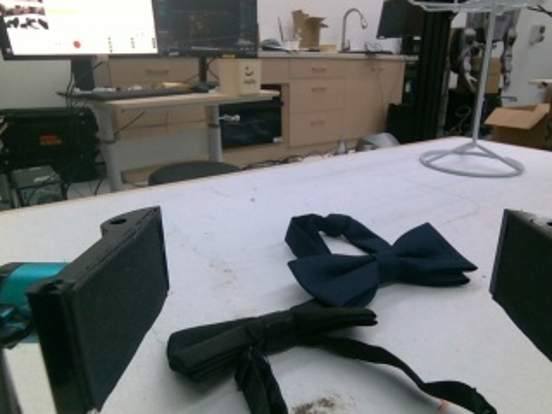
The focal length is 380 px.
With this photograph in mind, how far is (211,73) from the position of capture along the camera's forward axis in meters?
2.104

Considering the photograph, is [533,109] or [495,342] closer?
[495,342]

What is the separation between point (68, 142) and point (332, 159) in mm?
2310

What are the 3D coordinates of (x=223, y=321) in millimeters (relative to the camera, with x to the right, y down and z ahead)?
(-29, 64, 212)

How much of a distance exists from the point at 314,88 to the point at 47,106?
1.900 m

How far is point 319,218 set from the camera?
1.006ft

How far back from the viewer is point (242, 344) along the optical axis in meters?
0.172

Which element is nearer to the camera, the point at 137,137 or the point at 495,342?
the point at 495,342

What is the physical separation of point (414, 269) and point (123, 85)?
2.489m

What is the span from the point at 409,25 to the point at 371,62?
1.325ft

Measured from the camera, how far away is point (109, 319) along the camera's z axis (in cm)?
6.9

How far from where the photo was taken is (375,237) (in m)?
0.288

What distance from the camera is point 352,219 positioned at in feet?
1.001

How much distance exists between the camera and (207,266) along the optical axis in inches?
10.60

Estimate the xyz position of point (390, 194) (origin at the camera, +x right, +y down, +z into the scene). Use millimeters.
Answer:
(127, -14, 407)

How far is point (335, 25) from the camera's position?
309.3 centimetres
